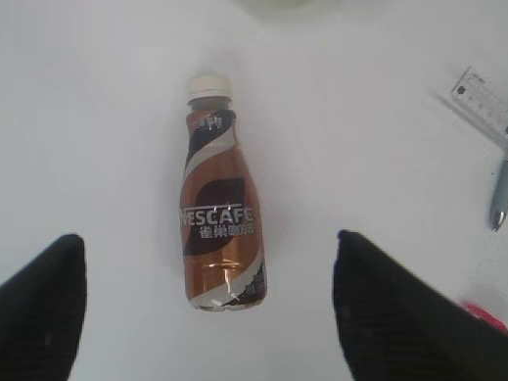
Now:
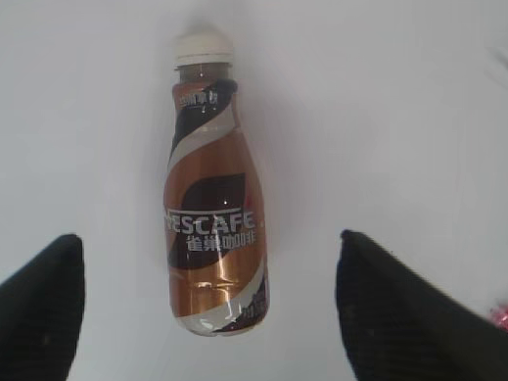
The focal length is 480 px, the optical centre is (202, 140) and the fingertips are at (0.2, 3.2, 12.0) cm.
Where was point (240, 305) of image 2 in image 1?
[243, 283]
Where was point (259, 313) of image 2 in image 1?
[259, 292]
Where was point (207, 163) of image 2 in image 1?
[215, 169]
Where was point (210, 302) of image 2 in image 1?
[219, 279]
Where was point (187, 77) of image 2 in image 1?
[197, 107]
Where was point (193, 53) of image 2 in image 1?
[201, 89]
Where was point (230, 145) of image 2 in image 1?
[232, 157]
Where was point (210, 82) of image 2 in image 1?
[216, 110]
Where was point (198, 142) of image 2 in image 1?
[207, 154]
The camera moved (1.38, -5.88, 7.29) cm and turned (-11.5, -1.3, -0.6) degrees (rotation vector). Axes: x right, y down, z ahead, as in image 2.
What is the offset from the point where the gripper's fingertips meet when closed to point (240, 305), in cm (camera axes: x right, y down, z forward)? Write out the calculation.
In image 1: (243, 283)
Lens distortion: small
Without the rotation = (243, 283) rotated by (11.5, 1.3, 0.6) degrees = (251, 183)
Shift in y = 183 - 305 = -122 px
Pixels from centre = 183 - 140 = 43 px
Depth = (focal length × move down - pixels from centre × move ahead) / shift = (480 × (-5.88) - 43 × 7.29) / (-122) = (-2822.4 - 313.47) / (-122) = -3135.87 / (-122) = 25.7 cm
Right of the camera = (x - centre x) × depth / focal length = (240 - 202) × 25.7 / 480 = 2.0 cm
Down from the camera = (y - centre y) × depth / focal length = (305 - 140) × 25.7 / 480 = 8.8 cm
From the fingertips = (right, down, depth) - fingertips = (2.0, 8.8, 25.7) - (0.2, 3.2, 12.0) = (1.8, 5.6, 13.7) cm
Between the fingers? no
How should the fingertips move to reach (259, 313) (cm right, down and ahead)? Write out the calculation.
In image 1: (259, 292)
Lens distortion: small
Without the rotation = (259, 292) rotated by (11.5, 1.3, 0.6) degrees = (266, 192)
Shift in y = 192 - 313 = -121 px
Pixels from centre = 192 - 140 = 52 px
Depth = (focal length × move down - pixels from centre × move ahead) / shift = (480 × (-5.88) - 52 × 7.29) / (-121) = (-2822.4 - 379.08) / (-121) = -3201.48 / (-121) = 26.5 cm
Right of the camera = (x - centre x) × depth / focal length = (259 - 202) × 26.5 / 480 = 3.1 cm
Down from the camera = (y - centre y) × depth / focal length = (313 - 140) × 26.5 / 480 = 9.6 cm
From the fingertips = (right, down, depth) - fingertips = (3.1, 9.6, 26.5) - (0.2, 3.2, 12.0) = (2.9, 6.4, 14.5) cm
Between the fingers? no
